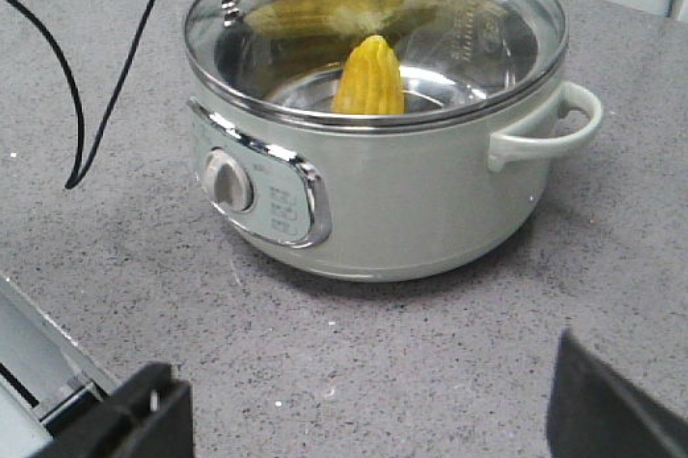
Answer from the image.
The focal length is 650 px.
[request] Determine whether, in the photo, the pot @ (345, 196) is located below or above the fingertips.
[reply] The pot @ (345, 196) appears above the fingertips in the photo.
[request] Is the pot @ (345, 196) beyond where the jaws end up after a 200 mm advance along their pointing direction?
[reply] Yes
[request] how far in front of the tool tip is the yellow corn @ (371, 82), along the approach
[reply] About 34.4 cm along the axis.
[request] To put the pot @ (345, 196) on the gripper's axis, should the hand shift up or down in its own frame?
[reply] Move down.
